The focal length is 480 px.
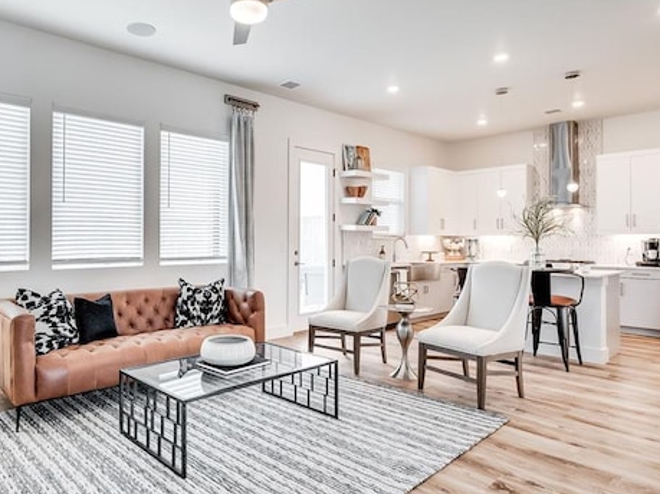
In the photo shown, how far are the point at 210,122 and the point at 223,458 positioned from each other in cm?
361

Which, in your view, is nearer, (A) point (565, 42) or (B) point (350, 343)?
(A) point (565, 42)

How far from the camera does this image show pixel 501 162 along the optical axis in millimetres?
8456

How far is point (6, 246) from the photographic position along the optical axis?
3713mm

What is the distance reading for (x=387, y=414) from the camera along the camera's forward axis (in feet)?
11.3

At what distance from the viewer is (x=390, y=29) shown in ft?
13.3

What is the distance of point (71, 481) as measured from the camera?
2.37 meters

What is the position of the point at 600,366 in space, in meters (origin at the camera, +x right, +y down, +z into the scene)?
(2.60, 1.16, 4.94)

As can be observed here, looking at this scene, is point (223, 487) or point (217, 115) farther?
point (217, 115)

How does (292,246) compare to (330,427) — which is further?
(292,246)

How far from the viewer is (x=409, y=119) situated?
725 cm

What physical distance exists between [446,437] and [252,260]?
3.00 meters

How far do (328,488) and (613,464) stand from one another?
5.38ft

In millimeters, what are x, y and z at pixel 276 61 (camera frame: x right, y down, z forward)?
(-534, -1841, 4669)

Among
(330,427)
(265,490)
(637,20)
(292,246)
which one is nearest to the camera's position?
(265,490)

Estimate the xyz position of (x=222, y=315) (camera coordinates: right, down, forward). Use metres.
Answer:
(-1.03, 0.64, 4.47)

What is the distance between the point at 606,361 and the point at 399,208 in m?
3.80

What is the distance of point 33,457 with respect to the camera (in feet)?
8.54

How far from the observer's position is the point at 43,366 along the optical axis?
119 inches

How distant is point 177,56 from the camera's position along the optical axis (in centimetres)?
450

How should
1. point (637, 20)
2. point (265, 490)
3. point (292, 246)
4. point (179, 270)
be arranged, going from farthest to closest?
1. point (292, 246)
2. point (179, 270)
3. point (637, 20)
4. point (265, 490)

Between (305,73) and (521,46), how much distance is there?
81.8 inches

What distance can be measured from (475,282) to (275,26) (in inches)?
108
